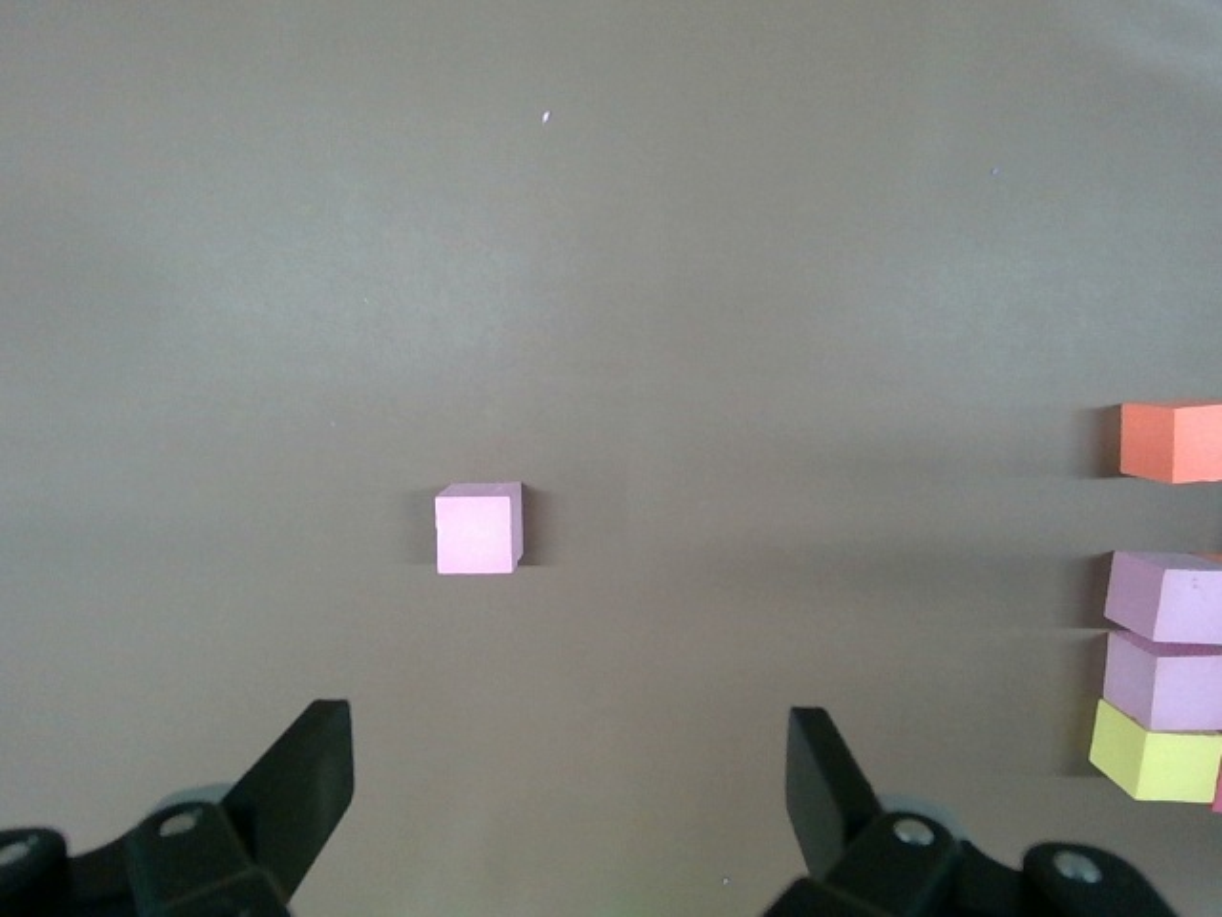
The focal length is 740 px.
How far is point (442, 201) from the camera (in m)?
0.599
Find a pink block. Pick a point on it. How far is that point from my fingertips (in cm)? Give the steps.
Where the fingertips would meet: pixel (570, 746), depth ≈ 16.4 cm
Pink block: pixel (478, 514), depth ≈ 57.5 cm
Forward = object depth - fingertip depth = 57.5 - 16.4 = 41.1 cm
Right of the fingertips ≈ -9.7 cm
Down from the fingertips ≈ -2.5 cm
Total distance = √(forward² + right² + down²) = √(41.1² + (-9.7)² + (-2.5)²) = 42.3 cm
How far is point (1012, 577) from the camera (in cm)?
63.8
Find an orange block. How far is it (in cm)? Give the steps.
Location: (1169, 440)
Edge pixels: (1171, 404), (1171, 482)
Apparent size = 482 - 404 = 78 px
Physical size ≈ 6.0 cm
Depth = focal length × physical size / apparent size = 740 × 6.0 / 78 = 56.9 cm
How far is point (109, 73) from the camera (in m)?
0.589
